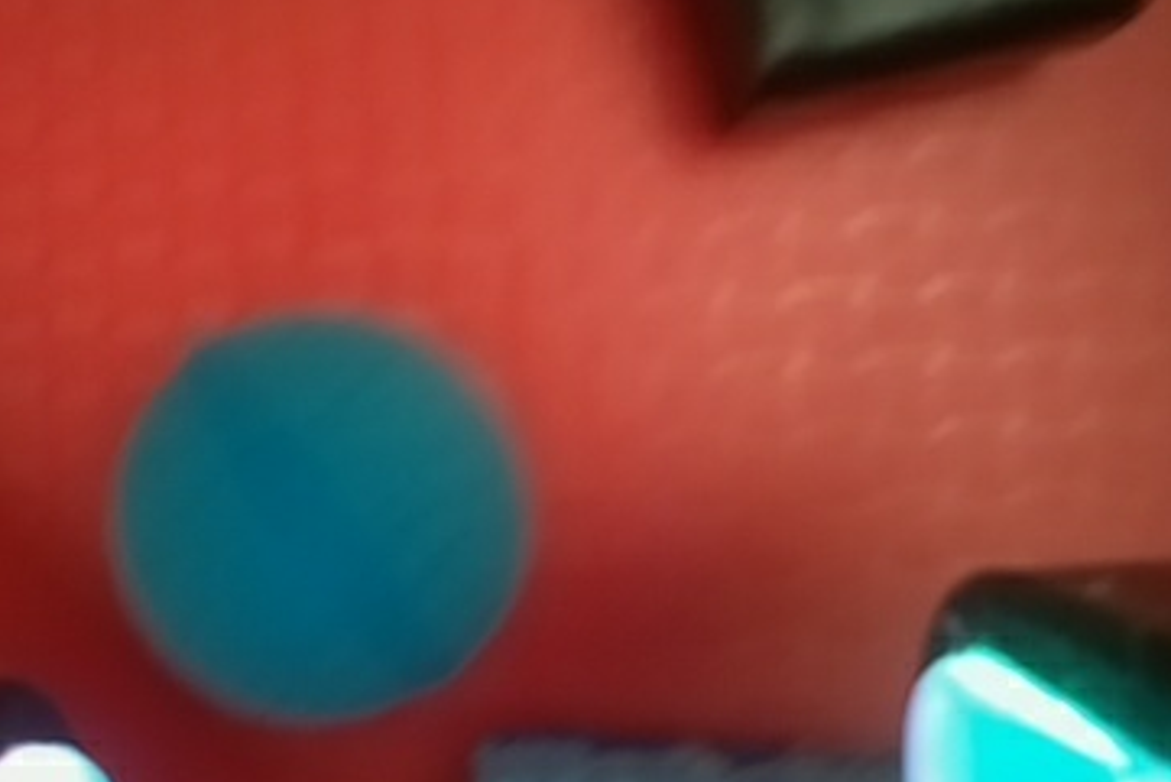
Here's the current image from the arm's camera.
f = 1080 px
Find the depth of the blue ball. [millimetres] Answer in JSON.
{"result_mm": 121}

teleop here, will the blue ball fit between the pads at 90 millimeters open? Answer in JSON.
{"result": true}

